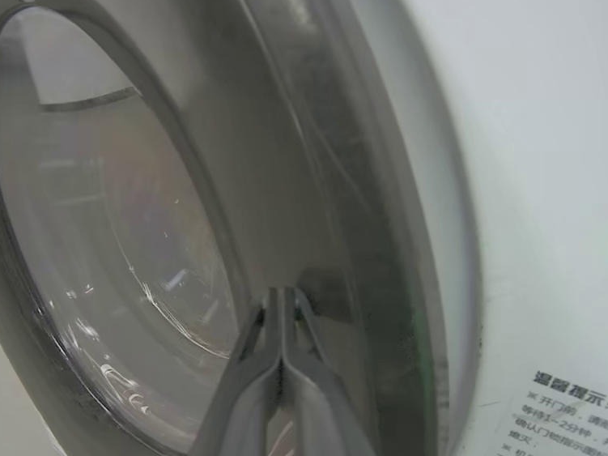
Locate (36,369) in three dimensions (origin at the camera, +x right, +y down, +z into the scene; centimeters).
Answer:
(-24.0, 12.8, 33.1)

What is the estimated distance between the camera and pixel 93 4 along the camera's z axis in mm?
116

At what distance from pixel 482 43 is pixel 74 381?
376 mm

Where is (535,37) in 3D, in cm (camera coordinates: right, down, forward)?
(5.4, -4.5, 9.8)

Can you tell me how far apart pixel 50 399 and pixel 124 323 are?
0.388 ft

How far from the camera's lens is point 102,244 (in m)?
0.29

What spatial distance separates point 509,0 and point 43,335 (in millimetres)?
388

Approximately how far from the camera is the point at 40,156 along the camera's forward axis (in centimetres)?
25.5

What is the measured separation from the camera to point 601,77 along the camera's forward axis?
0.09 metres

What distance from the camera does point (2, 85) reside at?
8.50 inches

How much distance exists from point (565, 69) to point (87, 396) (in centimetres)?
38.2

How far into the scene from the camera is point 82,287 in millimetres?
307

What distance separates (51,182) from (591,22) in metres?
0.30

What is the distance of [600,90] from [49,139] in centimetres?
27.7

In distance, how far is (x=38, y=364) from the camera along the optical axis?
1.081 feet

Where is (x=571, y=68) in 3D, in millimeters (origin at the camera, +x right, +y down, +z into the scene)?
(61, -36, 95)

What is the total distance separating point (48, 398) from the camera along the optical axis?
334mm

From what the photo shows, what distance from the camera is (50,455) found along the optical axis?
0.59 meters
